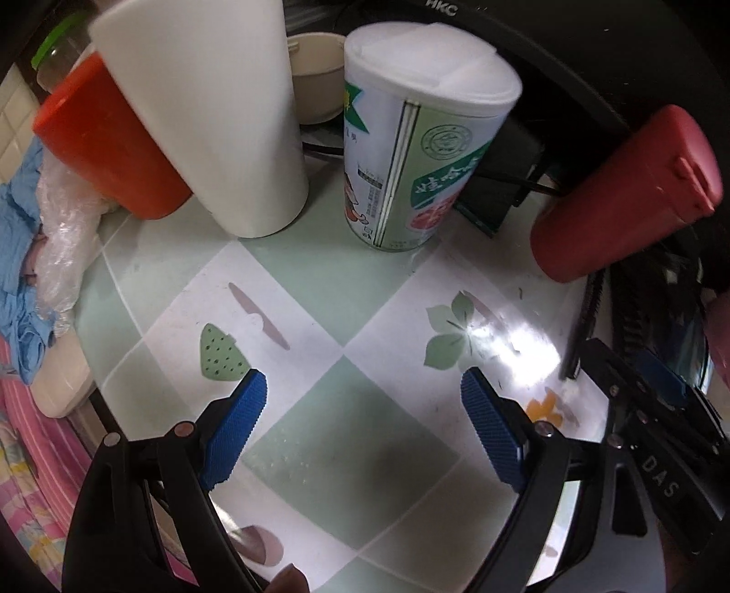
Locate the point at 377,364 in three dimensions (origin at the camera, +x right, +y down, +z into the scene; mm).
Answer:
(8, 39, 162)

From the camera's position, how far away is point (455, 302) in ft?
0.57

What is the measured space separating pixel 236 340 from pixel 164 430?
8.7 cm

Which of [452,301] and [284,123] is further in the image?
[452,301]

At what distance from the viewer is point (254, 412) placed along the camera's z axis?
10.1cm

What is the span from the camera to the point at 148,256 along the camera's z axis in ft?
0.55

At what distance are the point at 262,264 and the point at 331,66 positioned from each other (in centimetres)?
13.8

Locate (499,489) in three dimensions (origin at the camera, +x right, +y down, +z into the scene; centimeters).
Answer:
(9.4, 13.4, 14.5)

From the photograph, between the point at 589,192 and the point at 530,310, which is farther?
the point at 530,310

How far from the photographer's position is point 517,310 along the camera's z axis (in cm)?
17.5

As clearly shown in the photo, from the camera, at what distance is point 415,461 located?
0.489ft

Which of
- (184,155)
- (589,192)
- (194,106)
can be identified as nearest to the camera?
(194,106)

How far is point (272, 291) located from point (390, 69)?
0.14m

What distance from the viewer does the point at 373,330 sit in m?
0.17

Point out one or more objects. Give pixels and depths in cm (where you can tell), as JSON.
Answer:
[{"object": "white cup", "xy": [219, 114], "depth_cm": 7.6}, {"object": "orange cup", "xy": [101, 142]}, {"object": "printed can", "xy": [411, 151], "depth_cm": 8.8}]

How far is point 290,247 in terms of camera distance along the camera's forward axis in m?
0.17

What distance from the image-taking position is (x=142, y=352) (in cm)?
15.0

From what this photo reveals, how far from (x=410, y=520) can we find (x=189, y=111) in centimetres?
23.9
